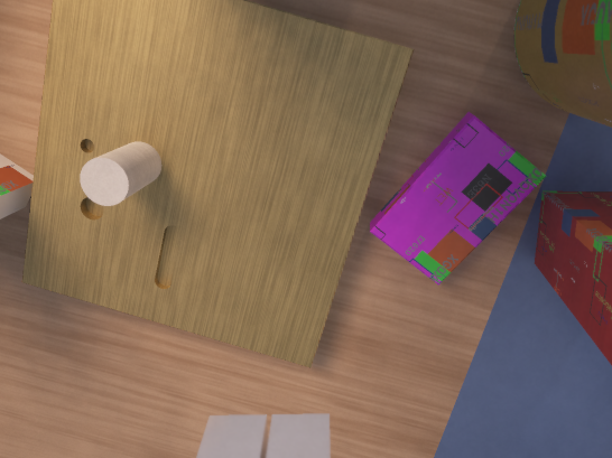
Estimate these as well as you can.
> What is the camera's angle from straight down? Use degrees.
22°
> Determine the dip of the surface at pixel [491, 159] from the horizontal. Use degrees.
0°
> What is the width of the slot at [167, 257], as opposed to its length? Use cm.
0.8 cm
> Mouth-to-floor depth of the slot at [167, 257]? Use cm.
0.3 cm
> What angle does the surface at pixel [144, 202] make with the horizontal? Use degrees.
0°
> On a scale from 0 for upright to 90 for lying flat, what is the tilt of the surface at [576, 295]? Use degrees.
0°
